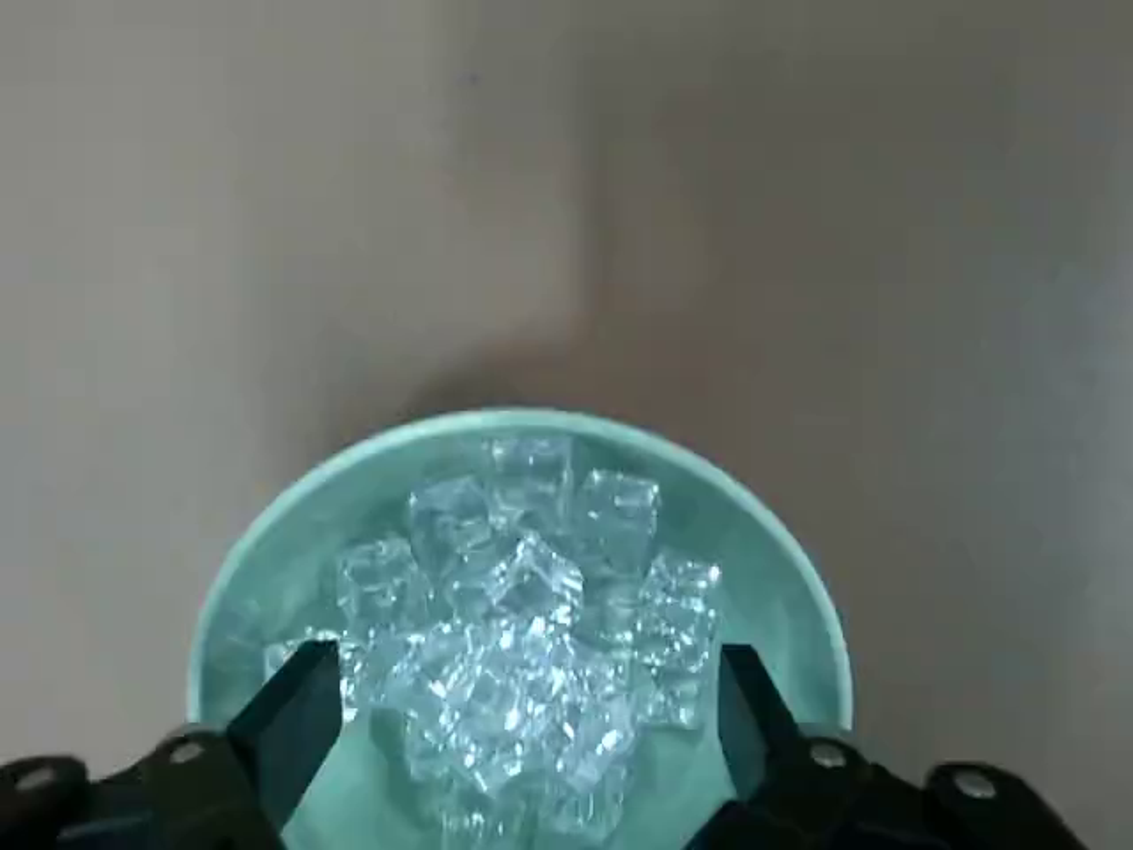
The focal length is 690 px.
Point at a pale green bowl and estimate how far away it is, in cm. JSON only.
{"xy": [360, 804], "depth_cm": 17.0}
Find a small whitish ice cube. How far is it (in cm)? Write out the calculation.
Position in the image: (615, 503)
Endpoints: (574, 511), (654, 532)
Apparent size = sqrt((654 - 574)^2 + (532 - 511)^2) = 83 px
Real size: about 2.0 cm
Distance = focal length * real size / apparent size = 690 * 2.0 / 83 = 16.6 cm
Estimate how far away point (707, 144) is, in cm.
16.5
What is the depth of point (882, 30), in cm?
16.1
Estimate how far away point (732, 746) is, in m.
0.127
